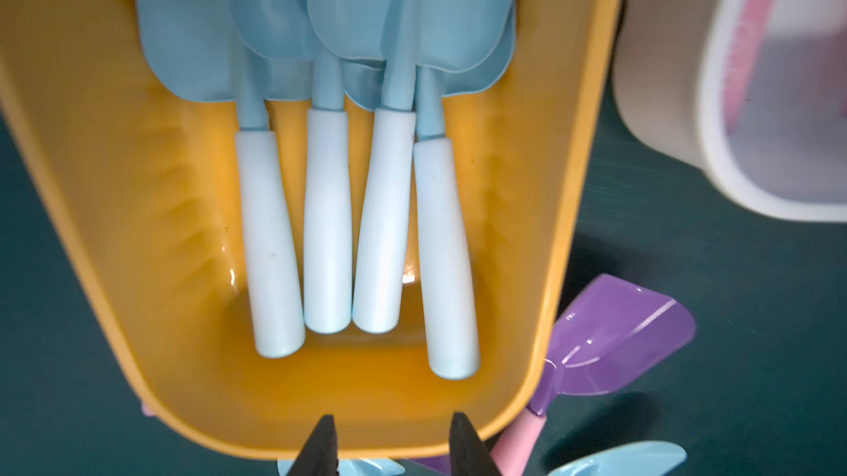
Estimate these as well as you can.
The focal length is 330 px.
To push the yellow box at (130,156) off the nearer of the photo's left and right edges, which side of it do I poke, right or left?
right

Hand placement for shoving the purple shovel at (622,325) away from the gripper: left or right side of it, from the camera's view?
left

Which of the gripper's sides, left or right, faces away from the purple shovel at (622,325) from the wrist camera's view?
left

